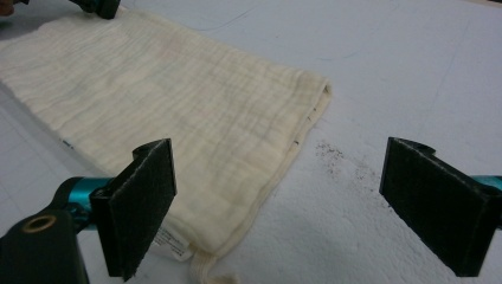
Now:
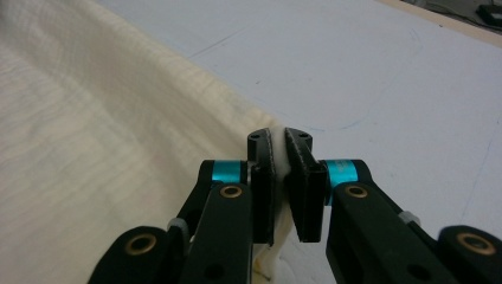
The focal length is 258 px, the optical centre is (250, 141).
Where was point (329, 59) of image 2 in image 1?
[327, 18]
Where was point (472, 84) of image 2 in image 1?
[438, 23]
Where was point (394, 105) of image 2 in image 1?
[380, 41]
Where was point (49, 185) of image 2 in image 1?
[142, 105]
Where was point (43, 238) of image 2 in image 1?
[149, 130]
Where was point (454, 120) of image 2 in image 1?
[425, 45]
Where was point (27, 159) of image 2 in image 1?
[121, 93]
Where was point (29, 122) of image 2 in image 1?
[113, 73]
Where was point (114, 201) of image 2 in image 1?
[191, 108]
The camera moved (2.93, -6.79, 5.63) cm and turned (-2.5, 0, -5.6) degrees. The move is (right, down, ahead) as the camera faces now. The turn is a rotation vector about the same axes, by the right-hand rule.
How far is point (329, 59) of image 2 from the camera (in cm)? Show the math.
In image 1: (327, 18)
Lens distortion: small
With the camera's turn undone = (327, 18) rotated by (2.5, 0, 5.6) degrees = (341, 12)
Disparity in y = 12 - 59 = -47 px
Pixels from centre = 12 - 141 = -129 px
Depth = (focal length * move down - pixels from centre * move ahead) / disparity = (258 * (-6.79) - (-129) * 5.63) / (-47) = (-1751.82 - (-726.27)) / (-47) = -1025.55 / (-47) = 21.8 cm
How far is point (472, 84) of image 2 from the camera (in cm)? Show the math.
In image 1: (438, 23)
Lens distortion: small
With the camera's turn undone = (438, 23) rotated by (2.5, 0, 5.6) degrees = (453, 29)
Disparity in y = 29 - 84 = -55 px
Pixels from centre = 29 - 141 = -112 px
Depth = (focal length * move down - pixels from centre * move ahead) / disparity = (258 * (-6.79) - (-112) * 5.63) / (-55) = (-1751.82 - (-630.56)) / (-55) = -1121.26 / (-55) = 20.4 cm
